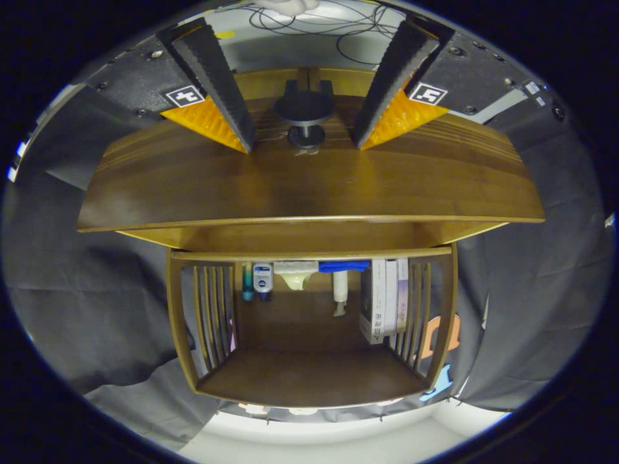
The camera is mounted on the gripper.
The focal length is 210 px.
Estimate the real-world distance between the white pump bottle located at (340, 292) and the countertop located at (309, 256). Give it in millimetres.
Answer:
341
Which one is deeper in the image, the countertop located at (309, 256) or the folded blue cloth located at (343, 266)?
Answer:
folded blue cloth
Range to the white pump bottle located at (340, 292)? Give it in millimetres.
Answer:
610
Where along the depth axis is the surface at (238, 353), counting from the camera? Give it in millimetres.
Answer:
552
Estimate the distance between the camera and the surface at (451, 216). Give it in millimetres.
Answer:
125
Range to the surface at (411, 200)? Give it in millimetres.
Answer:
127
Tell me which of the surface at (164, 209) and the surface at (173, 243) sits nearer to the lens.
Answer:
surface at (164, 209)
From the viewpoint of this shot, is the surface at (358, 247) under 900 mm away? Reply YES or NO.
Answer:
YES.
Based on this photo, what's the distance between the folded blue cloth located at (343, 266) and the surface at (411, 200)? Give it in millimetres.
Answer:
421
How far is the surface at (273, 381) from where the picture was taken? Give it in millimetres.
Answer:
394
